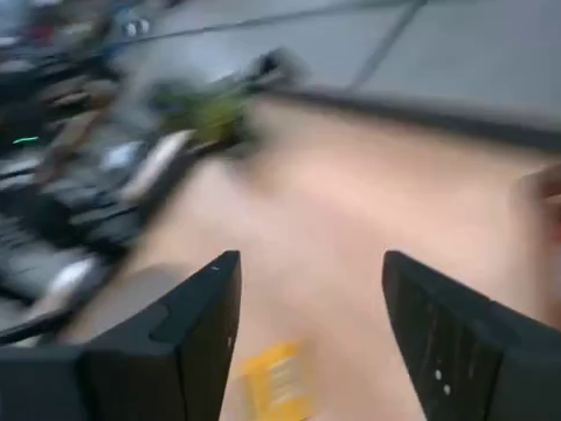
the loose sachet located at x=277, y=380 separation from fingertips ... 9.2 inches
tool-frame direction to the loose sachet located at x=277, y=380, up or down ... down
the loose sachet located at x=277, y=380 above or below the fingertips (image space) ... below
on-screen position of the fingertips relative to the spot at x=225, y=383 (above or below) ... above
